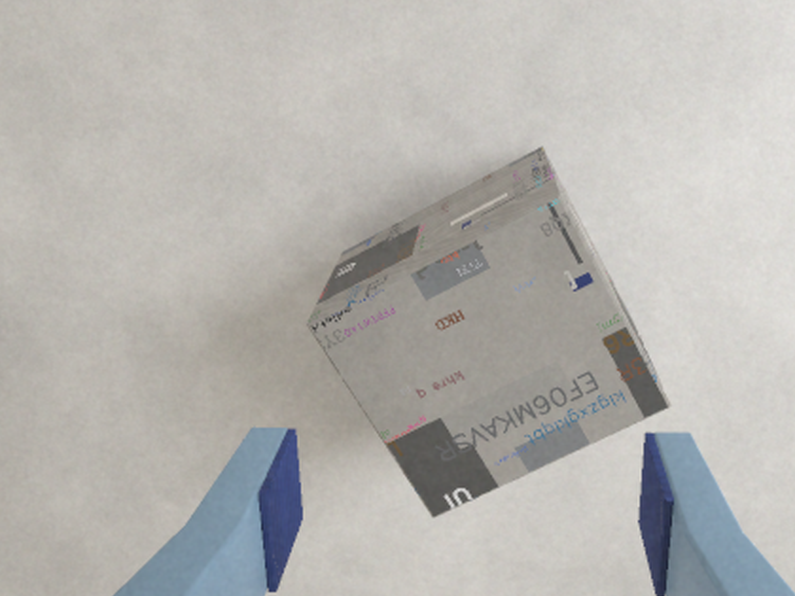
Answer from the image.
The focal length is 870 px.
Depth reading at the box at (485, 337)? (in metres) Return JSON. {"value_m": 0.231}
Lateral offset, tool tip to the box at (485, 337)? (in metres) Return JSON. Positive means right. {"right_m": 0.001}
